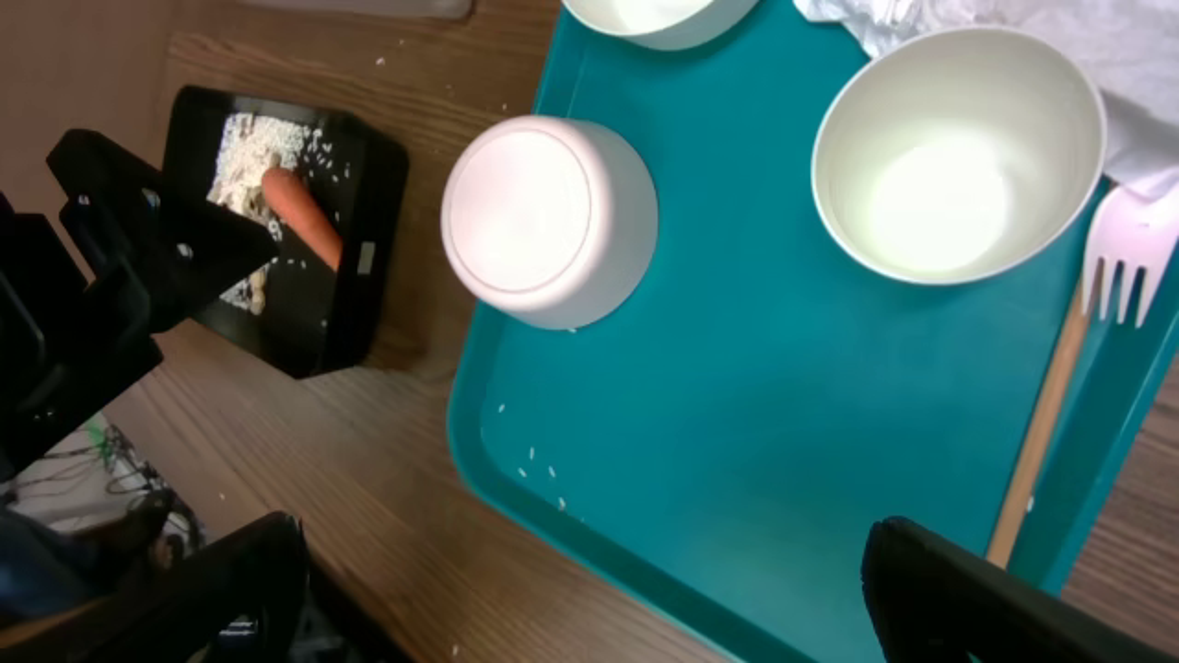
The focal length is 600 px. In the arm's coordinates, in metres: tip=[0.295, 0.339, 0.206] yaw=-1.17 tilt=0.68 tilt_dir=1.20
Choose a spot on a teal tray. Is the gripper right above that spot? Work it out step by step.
Teal tray: pixel (793, 402)
Going straight down, the gripper lands at: (811, 416)
Gap right in the picture ≈ -0.008 m
Gap up in the picture ≈ 0.006 m
Picture right, in the arm's axes = (cos(yaw), sin(yaw)) = (cos(-1.17), sin(-1.17)) = (0.390, -0.921)
Picture up, in the arm's axes = (-sin(yaw), cos(yaw)) = (0.921, 0.390)
Move = gap right · picture right + gap up · picture up = -0.008 · (0.390, -0.921) + 0.006 · (0.921, 0.390) = (0.002, 0.010) m
New position = tip + move = (0.295, 0.339) + (0.002, 0.010) = (0.297, 0.349) m
Distance to move = √(0.002² + 0.010²) = 0.010 m
Lined up (within 0.02 m)? 0.010 < 0.02, so yes
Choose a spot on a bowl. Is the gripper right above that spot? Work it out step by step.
Bowl: pixel (960, 146)
Going straight down, the gripper lands at: (811, 416)
Gap right in the picture ≈ 0.058 m
Gap up in the picture ≈ 0.109 m
Picture right, in the arm's axes = (cos(yaw), sin(yaw)) = (cos(-1.17), sin(-1.17)) = (0.390, -0.921)
Picture up, in the arm's axes = (-sin(yaw), cos(yaw)) = (0.921, 0.390)
Move = gap right · picture right + gap up · picture up = 0.058 · (0.390, -0.921) + 0.109 · (0.921, 0.390) = (0.123, -0.011) m
New position = tip + move = (0.295, 0.339) + (0.123, -0.011) = (0.418, 0.328) m
Distance to move = √(0.123² + (-0.011)²) = 0.123 m
Lined up (within 0.02 m)? 0.123 ≥ 0.02, so no
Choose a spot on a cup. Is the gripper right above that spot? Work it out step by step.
Cup: pixel (549, 209)
Going straight down, the gripper lands at: (811, 416)
Gap right in the picture ≈ -0.110 m
Gap up in the picture ≈ 0.097 m
Picture right, in the arm's axes = (cos(yaw), sin(yaw)) = (cos(-1.17), sin(-1.17)) = (0.390, -0.921)
Picture up, in the arm's axes = (-sin(yaw), cos(yaw)) = (0.921, 0.390)
Move = gap right · picture right + gap up · picture up = -0.110 · (0.390, -0.921) + 0.097 · (0.921, 0.390) = (0.046, 0.139) m
New position = tip + move = (0.295, 0.339) + (0.046, 0.139) = (0.341, 0.478) m
Distance to move = √(0.046² + 0.139²) = 0.146 m
Lined up (within 0.02 m)? 0.146 ≥ 0.02, so no
